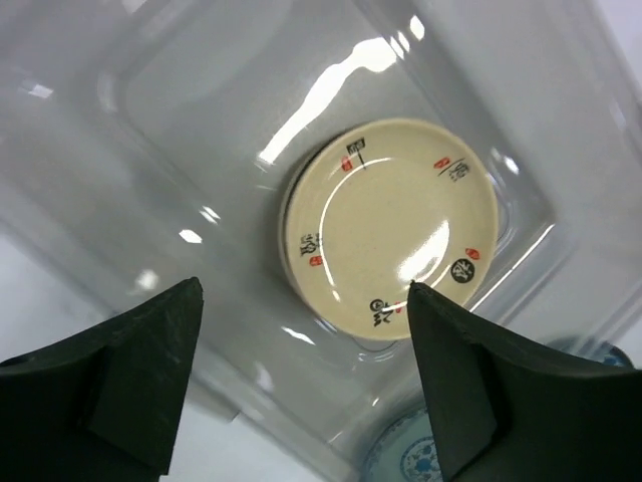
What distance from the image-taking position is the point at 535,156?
13.12 inches

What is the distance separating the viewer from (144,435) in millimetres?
99

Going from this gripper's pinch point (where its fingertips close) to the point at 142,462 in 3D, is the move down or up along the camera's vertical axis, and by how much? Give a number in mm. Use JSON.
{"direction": "down", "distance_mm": 37}

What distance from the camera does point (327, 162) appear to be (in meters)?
0.25

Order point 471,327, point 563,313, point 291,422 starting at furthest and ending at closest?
point 563,313 > point 291,422 > point 471,327

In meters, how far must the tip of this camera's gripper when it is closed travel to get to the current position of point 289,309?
0.17

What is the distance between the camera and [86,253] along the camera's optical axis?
270mm

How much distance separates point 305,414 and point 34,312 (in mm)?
218

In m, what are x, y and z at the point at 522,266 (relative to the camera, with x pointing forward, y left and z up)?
(0.353, -0.178, -0.023)

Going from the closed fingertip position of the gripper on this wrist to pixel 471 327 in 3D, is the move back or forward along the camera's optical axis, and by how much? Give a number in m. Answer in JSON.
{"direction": "back", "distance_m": 0.053}

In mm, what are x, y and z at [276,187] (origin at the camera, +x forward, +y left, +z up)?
(290, 36, 40)

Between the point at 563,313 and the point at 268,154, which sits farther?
the point at 563,313

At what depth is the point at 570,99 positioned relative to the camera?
0.33 m

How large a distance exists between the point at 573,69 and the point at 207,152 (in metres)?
0.31

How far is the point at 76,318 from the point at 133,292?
0.04 metres

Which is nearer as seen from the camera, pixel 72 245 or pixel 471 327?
pixel 471 327

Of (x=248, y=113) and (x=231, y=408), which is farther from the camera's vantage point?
(x=231, y=408)

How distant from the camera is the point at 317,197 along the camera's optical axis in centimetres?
25.6

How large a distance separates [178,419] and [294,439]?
241mm

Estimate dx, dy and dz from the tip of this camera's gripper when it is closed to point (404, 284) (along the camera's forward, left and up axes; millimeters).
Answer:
(132, -64, -12)

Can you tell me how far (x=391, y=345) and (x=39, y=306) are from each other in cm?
26.8

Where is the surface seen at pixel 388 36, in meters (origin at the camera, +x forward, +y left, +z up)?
(0.287, -0.047, 0.150)

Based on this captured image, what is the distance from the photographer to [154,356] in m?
0.10

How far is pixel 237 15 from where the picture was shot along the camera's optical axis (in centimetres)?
26.2

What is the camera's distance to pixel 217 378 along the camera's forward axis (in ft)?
1.01

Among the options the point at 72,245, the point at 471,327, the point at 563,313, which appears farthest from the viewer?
the point at 563,313

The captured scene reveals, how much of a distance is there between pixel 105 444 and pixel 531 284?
36.4 centimetres
